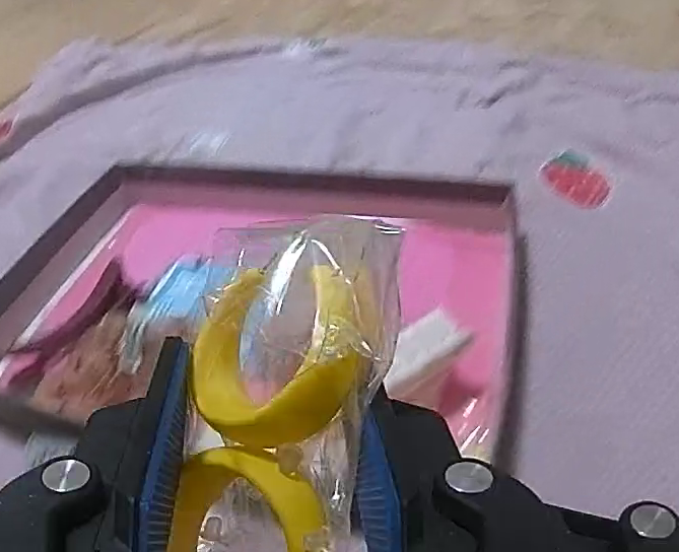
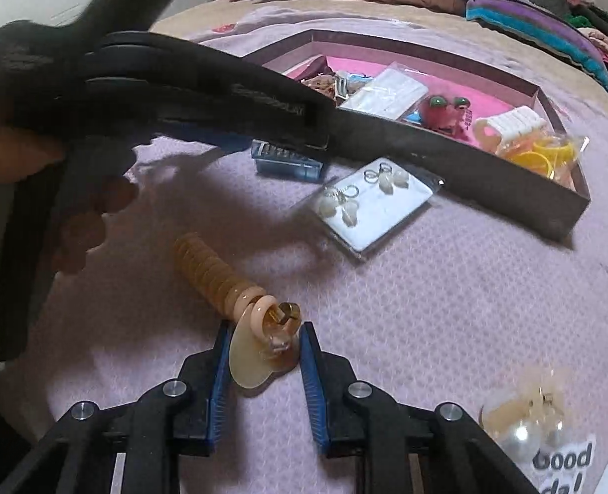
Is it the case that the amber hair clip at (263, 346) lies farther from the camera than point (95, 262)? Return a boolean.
False
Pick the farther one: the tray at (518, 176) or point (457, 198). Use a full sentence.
Ranking the tray at (518, 176) and point (457, 198) by depth, the farther comes out as point (457, 198).
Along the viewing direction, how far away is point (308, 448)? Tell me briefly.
The distance between the lens and point (308, 448) is 0.096 meters.
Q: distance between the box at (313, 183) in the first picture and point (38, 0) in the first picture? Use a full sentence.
Point (38, 0) in the first picture lies at a distance from the box at (313, 183) in the first picture of about 1.163 meters.
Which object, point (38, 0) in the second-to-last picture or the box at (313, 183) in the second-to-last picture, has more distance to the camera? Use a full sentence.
Measured from the camera, the farther of point (38, 0) in the second-to-last picture and the box at (313, 183) in the second-to-last picture is point (38, 0) in the second-to-last picture.
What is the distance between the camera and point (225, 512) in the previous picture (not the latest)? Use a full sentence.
Looking through the camera, point (225, 512) in the previous picture (not the latest) is about 0.108 meters away.
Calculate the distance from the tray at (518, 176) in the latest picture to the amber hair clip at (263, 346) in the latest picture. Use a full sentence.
The tray at (518, 176) in the latest picture and the amber hair clip at (263, 346) in the latest picture sit about 0.163 meters from each other.
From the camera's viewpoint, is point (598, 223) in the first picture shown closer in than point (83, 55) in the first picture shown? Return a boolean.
True
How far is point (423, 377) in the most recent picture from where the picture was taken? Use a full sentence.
Point (423, 377) in the most recent picture has a depth from the camera of 0.111 meters.
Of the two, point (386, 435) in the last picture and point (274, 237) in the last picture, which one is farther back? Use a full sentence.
Of point (386, 435) in the last picture and point (274, 237) in the last picture, the one farther from the camera is point (274, 237) in the last picture.
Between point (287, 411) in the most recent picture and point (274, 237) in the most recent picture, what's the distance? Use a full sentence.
The distance separating point (287, 411) in the most recent picture and point (274, 237) in the most recent picture is roughly 0.086 meters.
